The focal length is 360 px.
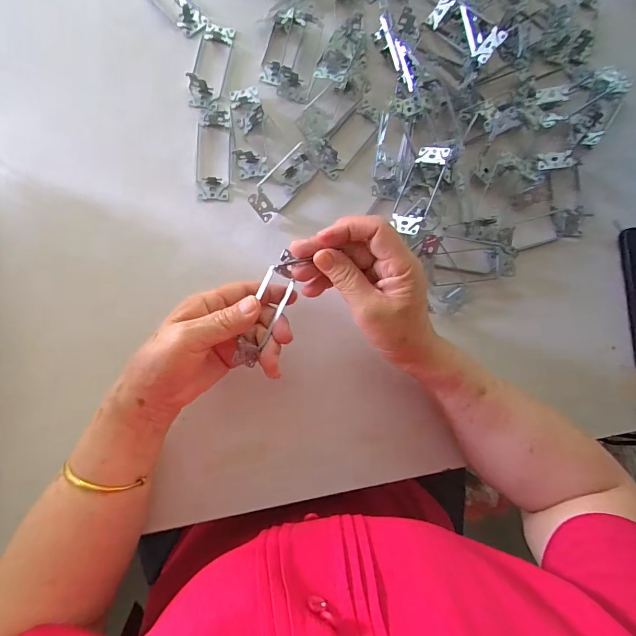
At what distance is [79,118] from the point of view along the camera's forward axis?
416 millimetres

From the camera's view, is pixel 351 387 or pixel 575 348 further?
pixel 575 348

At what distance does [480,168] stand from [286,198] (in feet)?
0.757

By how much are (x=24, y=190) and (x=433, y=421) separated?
49.7cm

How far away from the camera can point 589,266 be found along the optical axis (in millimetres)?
457

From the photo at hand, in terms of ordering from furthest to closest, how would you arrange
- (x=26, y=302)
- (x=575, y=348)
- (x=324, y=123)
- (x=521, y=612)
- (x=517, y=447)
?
1. (x=575, y=348)
2. (x=324, y=123)
3. (x=26, y=302)
4. (x=517, y=447)
5. (x=521, y=612)

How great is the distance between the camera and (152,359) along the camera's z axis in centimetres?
27.8

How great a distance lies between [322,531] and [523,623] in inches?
5.33

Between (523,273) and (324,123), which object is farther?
(523,273)

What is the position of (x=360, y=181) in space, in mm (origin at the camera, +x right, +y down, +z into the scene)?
(48, -155, 415)

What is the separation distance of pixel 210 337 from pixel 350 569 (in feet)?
0.637

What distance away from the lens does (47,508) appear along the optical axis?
28.7 cm

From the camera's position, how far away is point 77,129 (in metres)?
0.414

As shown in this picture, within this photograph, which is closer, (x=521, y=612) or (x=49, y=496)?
(x=521, y=612)

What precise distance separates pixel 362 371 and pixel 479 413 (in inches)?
5.06

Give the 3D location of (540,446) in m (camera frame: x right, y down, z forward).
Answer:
(0.199, 0.115, 0.326)

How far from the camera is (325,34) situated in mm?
421

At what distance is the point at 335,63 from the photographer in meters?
0.406

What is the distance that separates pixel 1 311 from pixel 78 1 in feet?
1.241

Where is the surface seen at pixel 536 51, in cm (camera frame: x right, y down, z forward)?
(27.1, -33.0, 45.1)

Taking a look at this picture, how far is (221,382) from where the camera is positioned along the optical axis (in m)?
0.393

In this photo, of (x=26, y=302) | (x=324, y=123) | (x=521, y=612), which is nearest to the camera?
(x=521, y=612)

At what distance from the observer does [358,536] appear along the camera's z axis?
0.272 metres
